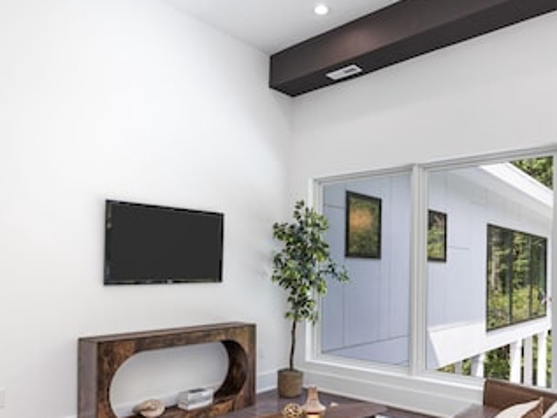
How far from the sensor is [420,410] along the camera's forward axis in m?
4.08

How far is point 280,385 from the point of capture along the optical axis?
4.65 meters

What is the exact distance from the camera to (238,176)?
4.91 meters

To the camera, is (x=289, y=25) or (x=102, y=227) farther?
(x=289, y=25)

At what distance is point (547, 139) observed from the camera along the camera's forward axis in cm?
369

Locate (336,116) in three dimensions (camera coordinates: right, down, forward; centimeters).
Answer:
(63, -94, 519)

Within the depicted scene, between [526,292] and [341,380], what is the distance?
196cm

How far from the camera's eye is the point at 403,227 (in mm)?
4813

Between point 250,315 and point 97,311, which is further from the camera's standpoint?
point 250,315

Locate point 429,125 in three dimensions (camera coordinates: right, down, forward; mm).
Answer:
(1385, -734, 4411)

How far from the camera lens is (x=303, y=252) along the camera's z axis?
4863 mm

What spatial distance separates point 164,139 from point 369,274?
97.8 inches

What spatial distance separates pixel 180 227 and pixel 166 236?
0.17 m

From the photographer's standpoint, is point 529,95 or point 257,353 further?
point 257,353

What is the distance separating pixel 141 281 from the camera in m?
3.99

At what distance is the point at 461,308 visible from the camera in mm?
4500

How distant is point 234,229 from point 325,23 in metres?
2.10

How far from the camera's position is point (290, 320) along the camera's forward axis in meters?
5.25

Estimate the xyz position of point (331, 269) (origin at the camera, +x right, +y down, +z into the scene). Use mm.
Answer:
(563, 646, 4941)

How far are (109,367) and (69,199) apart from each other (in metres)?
1.26

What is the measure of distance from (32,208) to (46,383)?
1230 millimetres
